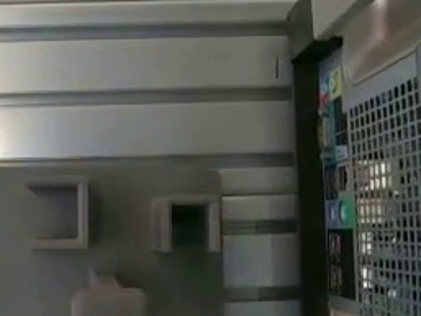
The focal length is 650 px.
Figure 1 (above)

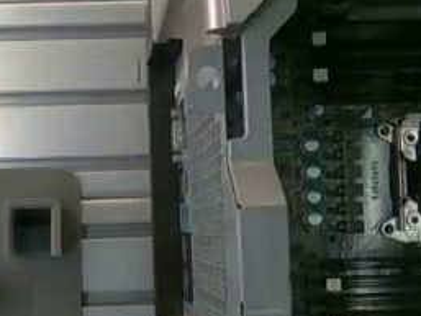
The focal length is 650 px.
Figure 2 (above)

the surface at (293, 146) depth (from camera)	38 centimetres.
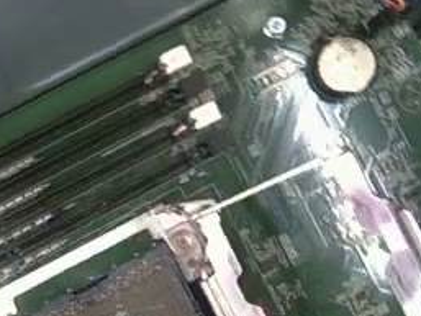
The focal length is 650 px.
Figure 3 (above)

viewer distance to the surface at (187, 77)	21 centimetres.
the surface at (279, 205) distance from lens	23 centimetres.
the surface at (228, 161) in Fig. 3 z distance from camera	23 centimetres.
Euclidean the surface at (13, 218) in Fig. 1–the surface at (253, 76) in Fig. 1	17 centimetres.
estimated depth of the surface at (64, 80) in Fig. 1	38 centimetres.
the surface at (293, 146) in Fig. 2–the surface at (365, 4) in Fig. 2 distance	8 centimetres.
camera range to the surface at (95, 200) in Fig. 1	37 centimetres.
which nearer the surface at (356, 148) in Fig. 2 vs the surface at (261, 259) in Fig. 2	The surface at (261, 259) in Fig. 2.
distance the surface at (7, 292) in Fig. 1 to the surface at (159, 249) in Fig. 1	9 centimetres.
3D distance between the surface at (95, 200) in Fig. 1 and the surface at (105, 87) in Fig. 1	7 centimetres.
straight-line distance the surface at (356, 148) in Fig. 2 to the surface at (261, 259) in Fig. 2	18 centimetres.
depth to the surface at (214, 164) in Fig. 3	23 centimetres.
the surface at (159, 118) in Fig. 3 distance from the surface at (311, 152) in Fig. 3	6 centimetres.
